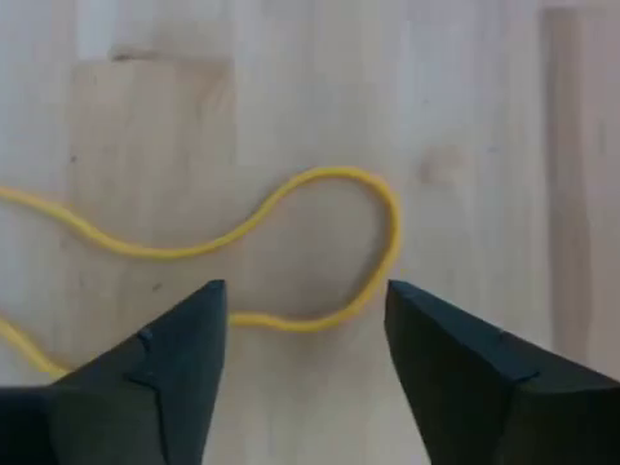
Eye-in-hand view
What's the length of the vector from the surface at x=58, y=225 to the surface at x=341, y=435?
That's roughly 3.8 in.
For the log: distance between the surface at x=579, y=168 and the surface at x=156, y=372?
~4.9 in
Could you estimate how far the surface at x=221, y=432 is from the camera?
About 4.4 in.
